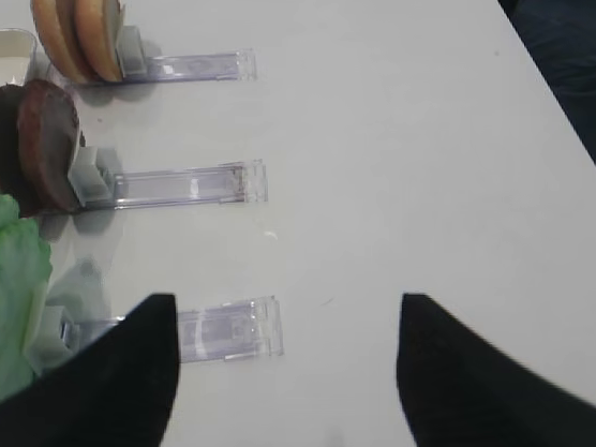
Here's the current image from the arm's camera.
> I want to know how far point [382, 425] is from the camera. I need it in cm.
29.3 centimeters
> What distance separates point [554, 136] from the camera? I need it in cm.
44.6 centimeters
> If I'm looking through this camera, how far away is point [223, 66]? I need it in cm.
48.0 centimeters
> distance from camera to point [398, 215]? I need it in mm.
384 millimeters
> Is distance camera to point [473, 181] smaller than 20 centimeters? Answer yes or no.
No
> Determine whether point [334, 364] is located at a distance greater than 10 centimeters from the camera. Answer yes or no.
Yes
